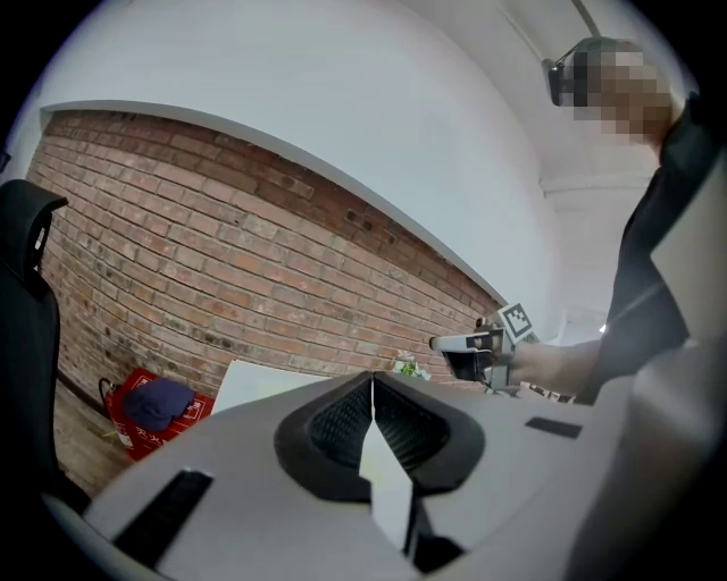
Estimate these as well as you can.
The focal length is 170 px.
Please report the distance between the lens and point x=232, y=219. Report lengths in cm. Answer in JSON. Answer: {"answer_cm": 44.1}
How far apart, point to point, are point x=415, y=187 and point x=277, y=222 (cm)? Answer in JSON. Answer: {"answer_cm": 47.8}
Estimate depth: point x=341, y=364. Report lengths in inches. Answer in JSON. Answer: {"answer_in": 27.2}
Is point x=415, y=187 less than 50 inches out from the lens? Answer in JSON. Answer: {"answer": true}
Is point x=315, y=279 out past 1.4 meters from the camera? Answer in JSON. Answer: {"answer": false}
